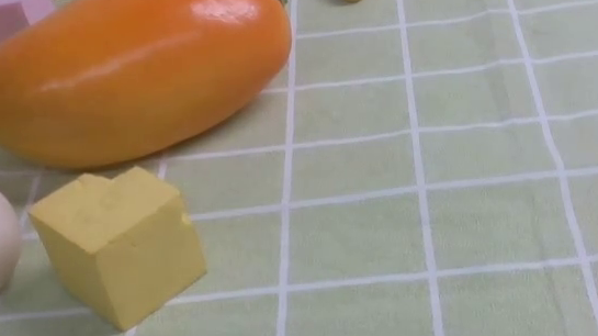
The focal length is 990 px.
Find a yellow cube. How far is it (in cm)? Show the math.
Pixel: (114, 226)
Endpoints: (89, 175), (156, 310)
Span in the image = √((156 - 89)² + (310 - 175)²) = 151 px
Real span ≈ 4.7 cm
Depth = focal length × real span / span in the image = 990 × 4.7 / 151 = 30.8 cm
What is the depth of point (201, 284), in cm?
32.2
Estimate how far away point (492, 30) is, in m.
0.413
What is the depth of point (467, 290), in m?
0.306
